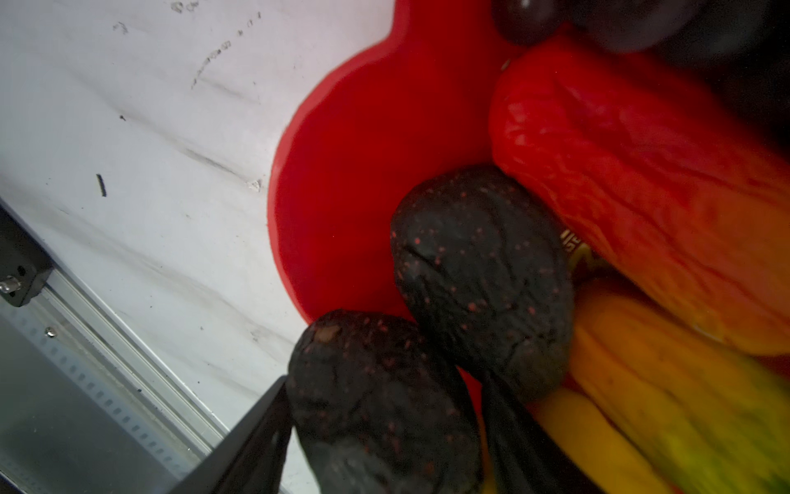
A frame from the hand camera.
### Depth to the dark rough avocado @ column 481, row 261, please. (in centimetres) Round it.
around 7 centimetres

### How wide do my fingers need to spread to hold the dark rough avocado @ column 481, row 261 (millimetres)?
around 45 millimetres

